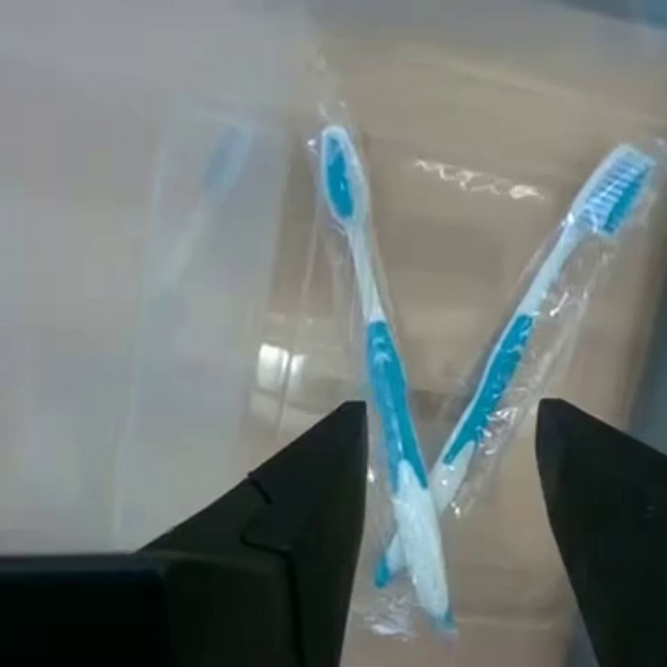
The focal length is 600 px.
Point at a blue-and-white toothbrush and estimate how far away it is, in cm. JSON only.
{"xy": [343, 176], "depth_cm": 19.7}
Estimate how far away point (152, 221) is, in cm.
20.1
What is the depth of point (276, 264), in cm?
20.8
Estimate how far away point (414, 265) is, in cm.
21.2
